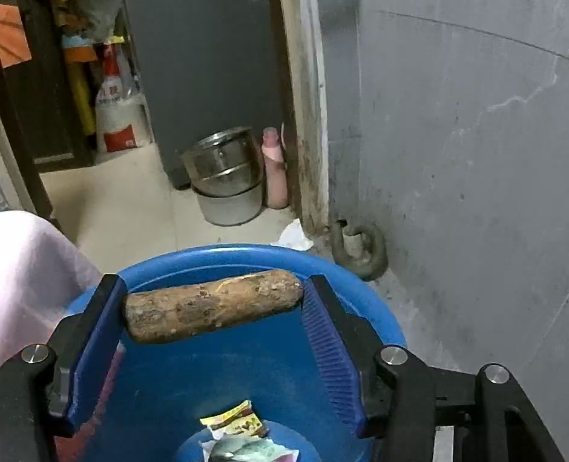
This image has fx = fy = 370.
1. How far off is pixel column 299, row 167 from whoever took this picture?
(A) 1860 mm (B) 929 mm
B
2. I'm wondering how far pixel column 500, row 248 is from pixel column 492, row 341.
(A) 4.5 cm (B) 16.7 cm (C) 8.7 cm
B
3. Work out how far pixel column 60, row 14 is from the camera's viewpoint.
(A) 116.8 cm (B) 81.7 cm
A
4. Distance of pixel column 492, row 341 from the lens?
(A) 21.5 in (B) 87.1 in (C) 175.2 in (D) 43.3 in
A
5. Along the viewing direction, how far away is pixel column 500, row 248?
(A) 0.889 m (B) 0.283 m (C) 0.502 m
C
